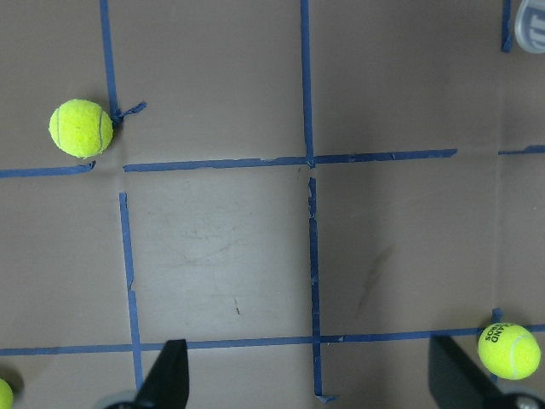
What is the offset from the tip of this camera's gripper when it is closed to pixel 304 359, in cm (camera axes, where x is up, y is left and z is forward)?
(-15.2, -2.6, 37.2)

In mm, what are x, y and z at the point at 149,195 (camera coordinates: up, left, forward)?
(10, 162, 503)

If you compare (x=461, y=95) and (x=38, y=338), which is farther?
(x=38, y=338)

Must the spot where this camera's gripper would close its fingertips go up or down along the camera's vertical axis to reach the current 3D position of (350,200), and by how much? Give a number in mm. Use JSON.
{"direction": "up", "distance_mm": 62}

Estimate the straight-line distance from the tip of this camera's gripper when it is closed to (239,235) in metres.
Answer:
0.35

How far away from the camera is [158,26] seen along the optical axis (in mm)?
475

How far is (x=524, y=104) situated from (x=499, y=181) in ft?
0.33

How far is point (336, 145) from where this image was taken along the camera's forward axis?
496 millimetres

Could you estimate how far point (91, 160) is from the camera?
0.50m

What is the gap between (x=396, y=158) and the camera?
19.62 inches

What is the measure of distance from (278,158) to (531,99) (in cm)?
32.5

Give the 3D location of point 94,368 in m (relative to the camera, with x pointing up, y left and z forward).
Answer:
(-0.224, 0.247, 0.533)

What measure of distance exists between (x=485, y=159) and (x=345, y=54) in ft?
0.73

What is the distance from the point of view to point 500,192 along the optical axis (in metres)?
0.51

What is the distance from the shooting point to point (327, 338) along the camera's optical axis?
1.736 ft

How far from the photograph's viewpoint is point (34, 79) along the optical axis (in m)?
0.48

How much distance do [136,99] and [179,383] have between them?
0.42 metres

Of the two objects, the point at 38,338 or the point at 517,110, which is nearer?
the point at 517,110

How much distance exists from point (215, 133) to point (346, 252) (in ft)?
0.74

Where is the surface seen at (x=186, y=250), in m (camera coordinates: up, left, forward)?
(-0.060, 0.117, 0.512)

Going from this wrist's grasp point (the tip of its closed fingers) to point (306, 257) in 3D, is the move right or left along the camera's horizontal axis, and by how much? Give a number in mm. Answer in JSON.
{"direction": "right", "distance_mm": 28}

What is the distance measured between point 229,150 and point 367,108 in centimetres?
18.0

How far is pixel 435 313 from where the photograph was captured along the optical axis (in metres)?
0.53

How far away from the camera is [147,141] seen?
0.49 m

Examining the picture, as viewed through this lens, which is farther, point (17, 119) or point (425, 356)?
point (425, 356)
